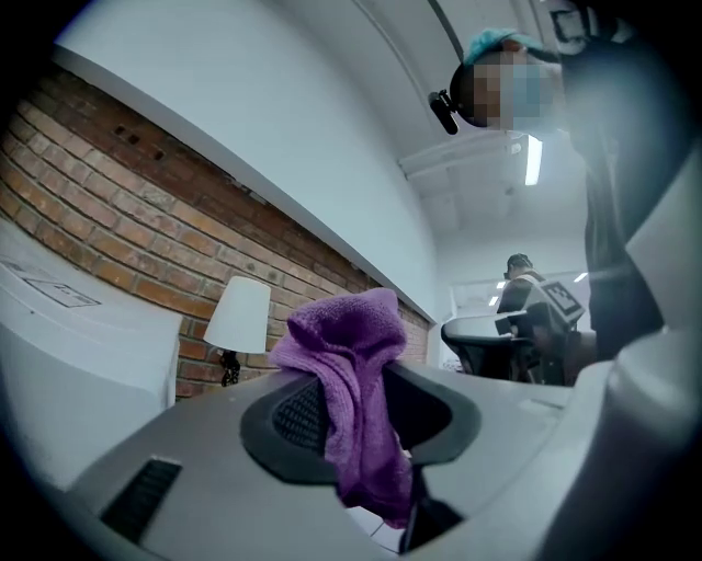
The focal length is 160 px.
real distance the surface at (482, 148) to the surface at (450, 364)	3.28 m
the surface at (430, 181) range from camera	1.93 m
sensor-to-surface at (450, 364) distance	2.61 m
the surface at (352, 259) distance from the surface at (251, 240)	0.48 m
the surface at (380, 384) depth (from camera)	0.09 m
range to the surface at (279, 149)	0.44 m
the surface at (251, 240) depth (from camera)	0.51 m
distance from the surface at (279, 149) to the surface at (380, 384)	0.67 m
